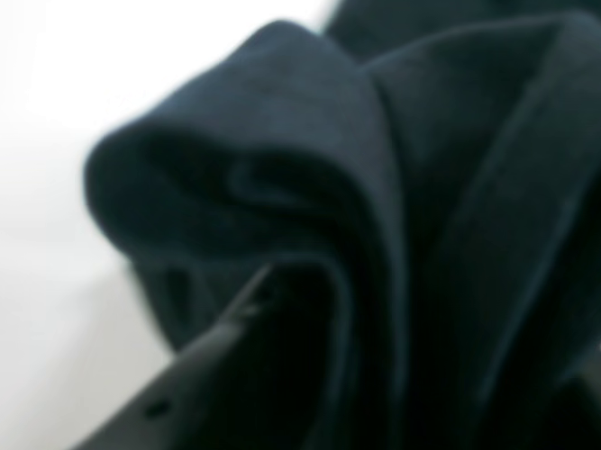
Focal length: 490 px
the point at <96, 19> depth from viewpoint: 26 cm
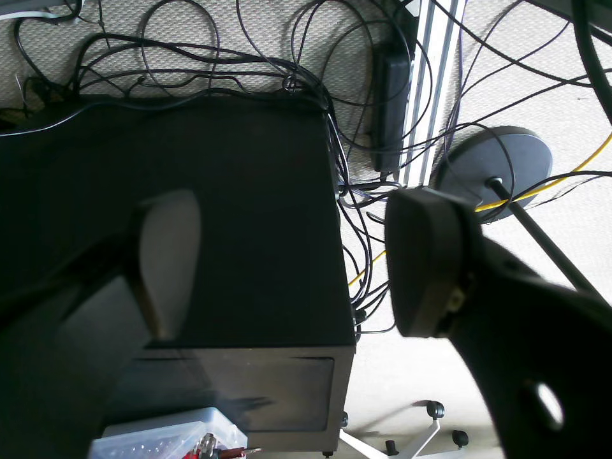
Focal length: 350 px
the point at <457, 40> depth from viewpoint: 56 cm
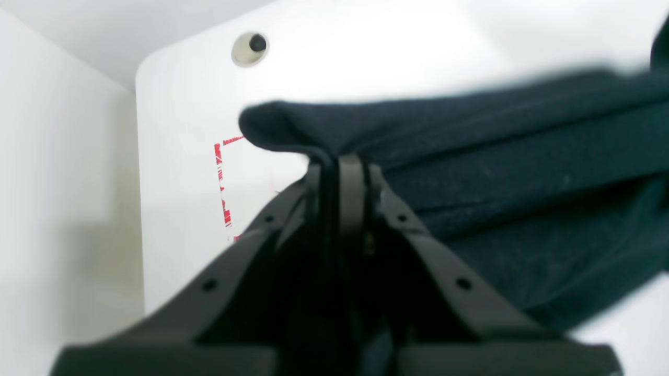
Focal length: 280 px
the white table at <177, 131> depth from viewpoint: 48 cm
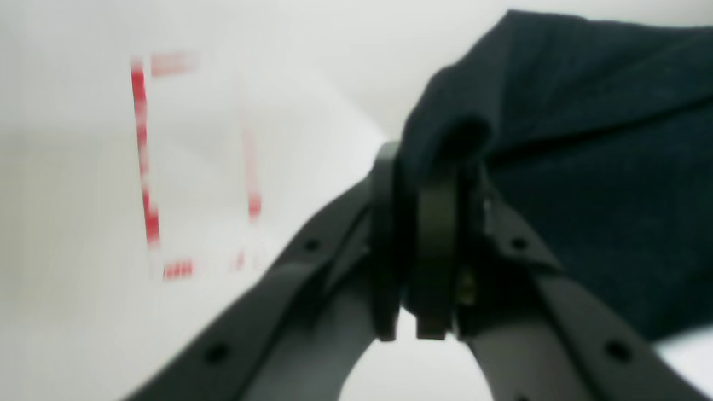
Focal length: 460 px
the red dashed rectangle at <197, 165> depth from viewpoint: 38 cm
